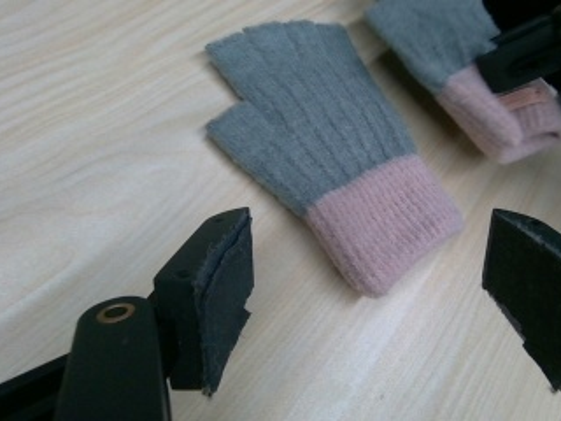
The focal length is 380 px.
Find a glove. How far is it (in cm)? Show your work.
Position in the image: (314, 135)
Opposite edges: (244, 30), (400, 277)
Span in pixels = sqrt((400 - 244)**2 + (277 - 30)**2) = 292 px
Physical span ~ 15.5 cm
Depth = focal length * physical span / span in pixels = 380 * 15.5 / 292 = 20.2 cm
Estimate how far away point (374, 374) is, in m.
0.17
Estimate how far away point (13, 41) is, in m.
0.17
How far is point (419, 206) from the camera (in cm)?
19.7
